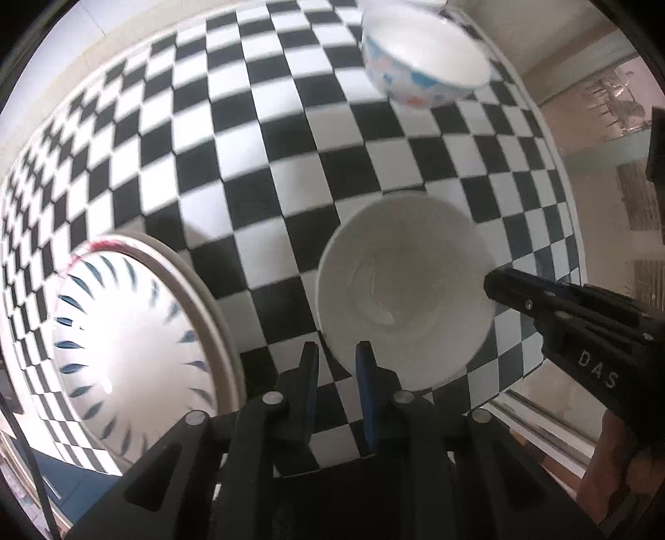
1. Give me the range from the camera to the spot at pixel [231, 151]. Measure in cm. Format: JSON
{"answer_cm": 17.8}
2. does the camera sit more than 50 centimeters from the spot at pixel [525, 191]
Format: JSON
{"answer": false}
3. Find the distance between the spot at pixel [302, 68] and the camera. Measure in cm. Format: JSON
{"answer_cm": 17.9}
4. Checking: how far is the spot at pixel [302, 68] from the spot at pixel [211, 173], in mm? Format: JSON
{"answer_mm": 136}
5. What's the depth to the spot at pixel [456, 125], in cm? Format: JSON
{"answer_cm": 19.7}
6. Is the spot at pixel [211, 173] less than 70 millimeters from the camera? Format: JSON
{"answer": false}
